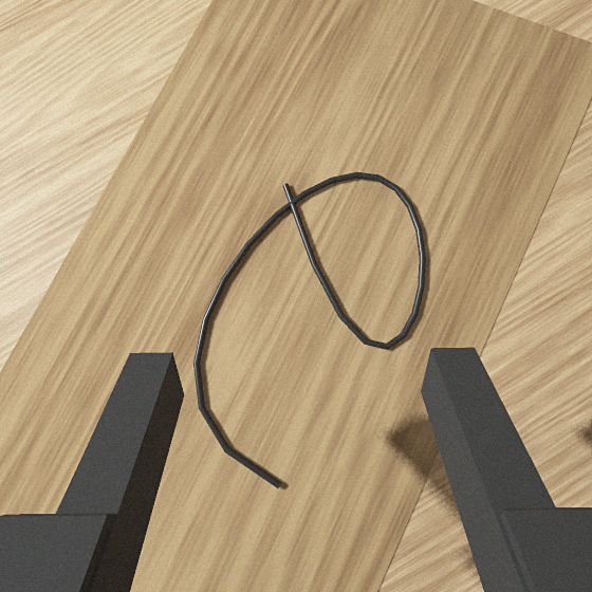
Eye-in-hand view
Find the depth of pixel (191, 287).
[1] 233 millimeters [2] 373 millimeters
[1]

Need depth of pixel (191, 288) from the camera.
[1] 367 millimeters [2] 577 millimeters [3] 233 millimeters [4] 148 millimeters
[3]

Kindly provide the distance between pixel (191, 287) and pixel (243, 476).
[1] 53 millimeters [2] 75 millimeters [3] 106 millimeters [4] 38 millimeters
[3]

